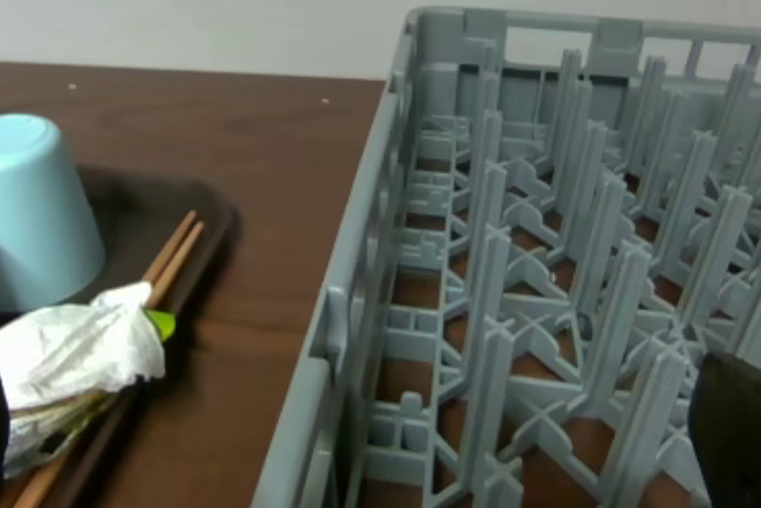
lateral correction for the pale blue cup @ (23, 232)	Left.
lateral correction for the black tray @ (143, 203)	Left.
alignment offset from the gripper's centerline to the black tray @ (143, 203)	Left by 13.5cm and down by 12.7cm.
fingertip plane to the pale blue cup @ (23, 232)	20.9cm.
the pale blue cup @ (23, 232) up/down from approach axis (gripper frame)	Down by 9.1cm.
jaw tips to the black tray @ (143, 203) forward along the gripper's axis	30.7cm.
